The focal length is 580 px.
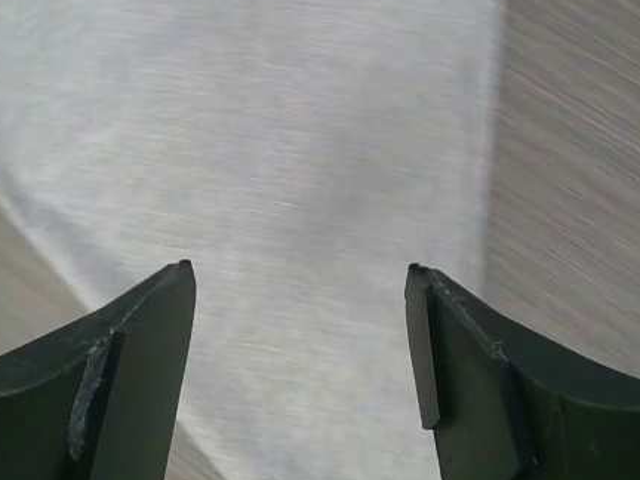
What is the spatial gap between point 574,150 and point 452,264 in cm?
8.3

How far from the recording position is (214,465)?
0.315 meters

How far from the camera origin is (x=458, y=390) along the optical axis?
0.356ft

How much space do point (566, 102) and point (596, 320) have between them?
0.109 meters

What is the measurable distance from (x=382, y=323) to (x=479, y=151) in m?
0.099

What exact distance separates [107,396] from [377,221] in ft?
0.715

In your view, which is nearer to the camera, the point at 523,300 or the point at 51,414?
the point at 51,414

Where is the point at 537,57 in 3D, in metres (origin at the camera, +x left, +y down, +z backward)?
(-0.108, -0.091, -0.286)

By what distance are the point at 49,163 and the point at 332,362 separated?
186mm

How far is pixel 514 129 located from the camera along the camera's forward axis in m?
0.289

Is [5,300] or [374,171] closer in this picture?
[374,171]

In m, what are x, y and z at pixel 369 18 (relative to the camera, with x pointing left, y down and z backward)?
(-0.025, -0.112, -0.289)

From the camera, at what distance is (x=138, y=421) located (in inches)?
4.17

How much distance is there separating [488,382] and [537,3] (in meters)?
0.253

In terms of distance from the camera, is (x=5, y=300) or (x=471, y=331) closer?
(x=471, y=331)

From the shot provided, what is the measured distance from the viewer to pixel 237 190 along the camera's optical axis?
0.302 meters

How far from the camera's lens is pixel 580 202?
28.8cm

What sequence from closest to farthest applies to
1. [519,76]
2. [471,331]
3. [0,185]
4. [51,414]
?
[51,414] < [471,331] < [519,76] < [0,185]

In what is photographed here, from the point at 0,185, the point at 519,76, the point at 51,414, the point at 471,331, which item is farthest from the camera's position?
the point at 0,185

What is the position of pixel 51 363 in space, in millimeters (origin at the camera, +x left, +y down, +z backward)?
(38, 18, -83)

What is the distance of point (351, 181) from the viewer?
0.296 m

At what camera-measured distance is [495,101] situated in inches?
11.37

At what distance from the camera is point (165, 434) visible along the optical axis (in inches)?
4.95
